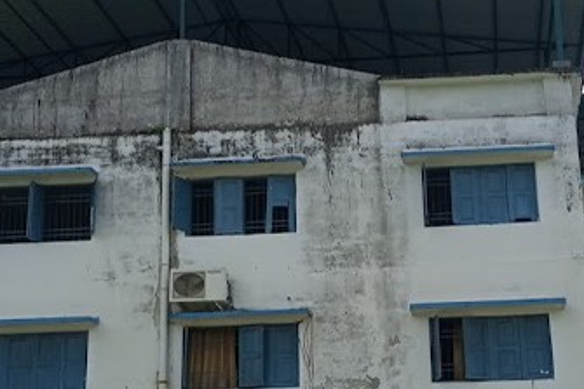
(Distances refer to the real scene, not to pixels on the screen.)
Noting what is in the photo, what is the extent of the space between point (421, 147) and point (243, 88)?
119 inches

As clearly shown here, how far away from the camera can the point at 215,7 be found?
20.2m

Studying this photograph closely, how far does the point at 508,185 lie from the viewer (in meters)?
16.4

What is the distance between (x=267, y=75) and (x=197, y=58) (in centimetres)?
120

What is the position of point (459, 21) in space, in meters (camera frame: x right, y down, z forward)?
(3.08, -3.17, 19.84)

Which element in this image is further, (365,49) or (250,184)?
(365,49)

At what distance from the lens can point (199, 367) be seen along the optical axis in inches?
641

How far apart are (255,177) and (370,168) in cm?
183

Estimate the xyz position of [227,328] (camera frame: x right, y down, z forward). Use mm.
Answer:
(-971, 2033, 16412)

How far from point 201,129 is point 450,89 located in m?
3.98

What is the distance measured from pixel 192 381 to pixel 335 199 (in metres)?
3.48

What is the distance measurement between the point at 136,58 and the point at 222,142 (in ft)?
6.81

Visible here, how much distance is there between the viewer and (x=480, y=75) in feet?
55.1

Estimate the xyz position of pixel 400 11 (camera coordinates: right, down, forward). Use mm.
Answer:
(1973, -3329, 19732)

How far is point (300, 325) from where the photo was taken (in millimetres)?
16111

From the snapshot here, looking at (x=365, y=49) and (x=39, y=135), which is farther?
(x=365, y=49)

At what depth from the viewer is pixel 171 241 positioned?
16.8 meters

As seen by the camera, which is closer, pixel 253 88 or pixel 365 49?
pixel 253 88

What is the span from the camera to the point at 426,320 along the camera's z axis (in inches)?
622

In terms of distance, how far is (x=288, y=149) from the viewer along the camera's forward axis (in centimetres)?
1702

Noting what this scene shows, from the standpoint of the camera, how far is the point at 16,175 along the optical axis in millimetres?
17280
